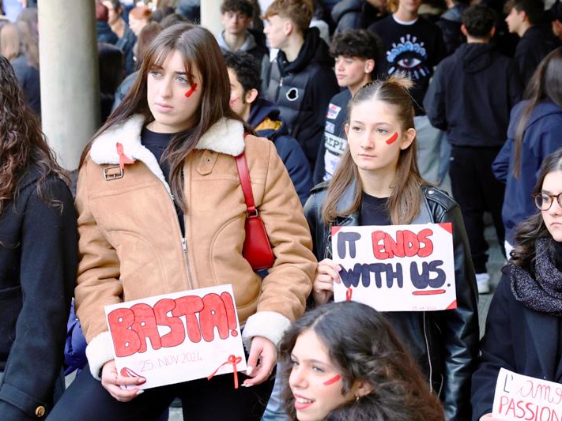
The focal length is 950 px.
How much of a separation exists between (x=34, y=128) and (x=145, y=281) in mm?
700

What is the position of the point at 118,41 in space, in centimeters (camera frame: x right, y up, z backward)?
(-192, 200, -1124)

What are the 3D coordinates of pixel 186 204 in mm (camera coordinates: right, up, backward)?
(-326, 19, -3298)

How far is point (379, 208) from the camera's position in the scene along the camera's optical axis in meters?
3.88

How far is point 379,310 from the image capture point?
143 inches

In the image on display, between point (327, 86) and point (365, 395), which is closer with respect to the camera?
point (365, 395)

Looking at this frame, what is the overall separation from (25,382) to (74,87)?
4.32 m

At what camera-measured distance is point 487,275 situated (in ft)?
24.9

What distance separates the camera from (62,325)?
331cm

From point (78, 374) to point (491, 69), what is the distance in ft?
17.1

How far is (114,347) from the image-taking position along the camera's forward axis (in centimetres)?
319

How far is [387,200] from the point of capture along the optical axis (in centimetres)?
387

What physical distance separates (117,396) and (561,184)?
1776 millimetres

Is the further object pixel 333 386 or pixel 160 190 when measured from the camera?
pixel 160 190

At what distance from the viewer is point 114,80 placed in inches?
329

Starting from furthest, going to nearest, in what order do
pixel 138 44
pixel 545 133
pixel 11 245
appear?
pixel 138 44
pixel 545 133
pixel 11 245

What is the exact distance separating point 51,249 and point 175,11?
753 cm

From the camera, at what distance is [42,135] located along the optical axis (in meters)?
3.51

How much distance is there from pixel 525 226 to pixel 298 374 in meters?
1.34

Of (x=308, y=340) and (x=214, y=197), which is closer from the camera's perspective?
(x=308, y=340)

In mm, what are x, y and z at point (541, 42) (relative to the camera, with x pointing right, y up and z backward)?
(2360, 1523, -8575)

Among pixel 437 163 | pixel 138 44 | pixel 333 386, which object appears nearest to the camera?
pixel 333 386

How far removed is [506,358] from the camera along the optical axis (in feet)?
11.8
